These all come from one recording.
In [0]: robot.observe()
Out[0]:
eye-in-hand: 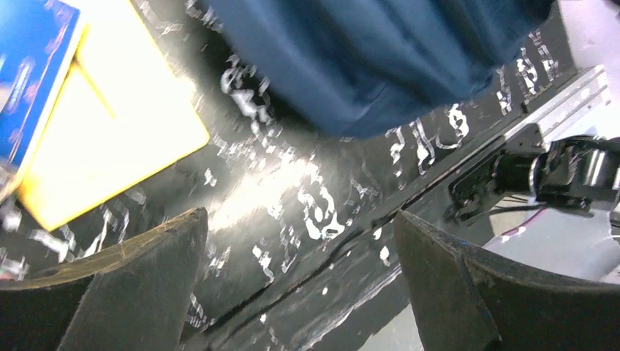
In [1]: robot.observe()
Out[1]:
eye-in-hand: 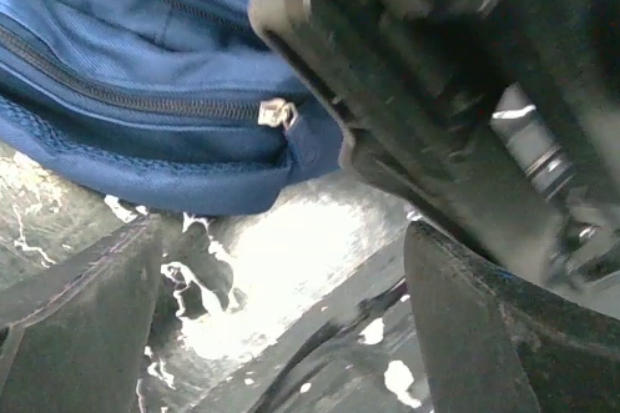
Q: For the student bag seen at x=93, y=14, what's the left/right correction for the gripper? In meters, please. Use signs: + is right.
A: -0.070
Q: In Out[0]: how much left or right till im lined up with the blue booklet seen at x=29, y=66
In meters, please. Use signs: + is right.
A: -0.197
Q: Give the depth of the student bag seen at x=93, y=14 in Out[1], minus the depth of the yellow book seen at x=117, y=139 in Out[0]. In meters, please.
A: -0.069
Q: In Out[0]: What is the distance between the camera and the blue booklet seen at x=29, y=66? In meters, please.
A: 0.227
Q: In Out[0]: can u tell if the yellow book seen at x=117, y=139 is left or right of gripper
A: left
